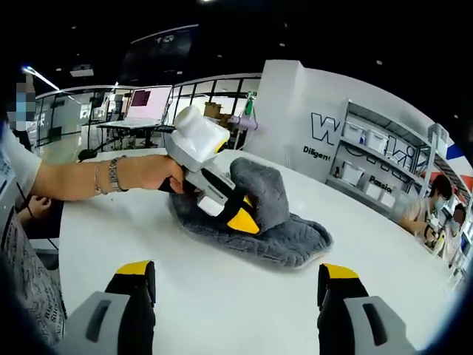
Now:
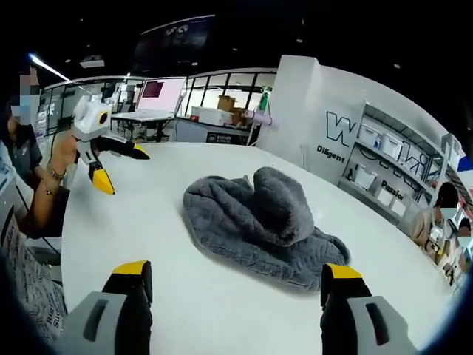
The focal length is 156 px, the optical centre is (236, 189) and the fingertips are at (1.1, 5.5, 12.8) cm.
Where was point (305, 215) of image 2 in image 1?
[281, 201]
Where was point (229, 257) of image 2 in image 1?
[211, 240]
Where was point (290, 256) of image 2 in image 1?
[266, 235]
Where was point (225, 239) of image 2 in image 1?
[209, 226]
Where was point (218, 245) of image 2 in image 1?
[203, 231]
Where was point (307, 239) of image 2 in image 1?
[285, 222]
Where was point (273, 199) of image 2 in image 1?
[248, 188]
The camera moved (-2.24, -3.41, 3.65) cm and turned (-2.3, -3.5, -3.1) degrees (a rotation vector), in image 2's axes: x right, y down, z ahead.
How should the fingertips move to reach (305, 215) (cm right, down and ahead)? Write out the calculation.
In image 1: (281, 201)
Lens distortion: too large to triangulate
Estimated depth ≈ 24.2 cm
Right of the camera ≈ 11.6 cm
Down from the camera ≈ 4.3 cm
From the fingertips = (right, down, depth) − fingertips = (11.6, 4.3, 24.2) − (1.1, 5.5, 12.8) = (10.5, -1.2, 11.4) cm
Between the fingers? no
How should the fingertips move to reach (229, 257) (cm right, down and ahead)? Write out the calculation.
In image 1: (211, 240)
Lens distortion: too large to triangulate
Estimated depth ≈ 21.2 cm
Right of the camera ≈ -1.1 cm
Down from the camera ≈ 9.9 cm
From the fingertips = (right, down, depth) − fingertips = (-1.1, 9.9, 21.2) − (1.1, 5.5, 12.8) = (-2.2, 4.4, 8.4) cm
Between the fingers? no
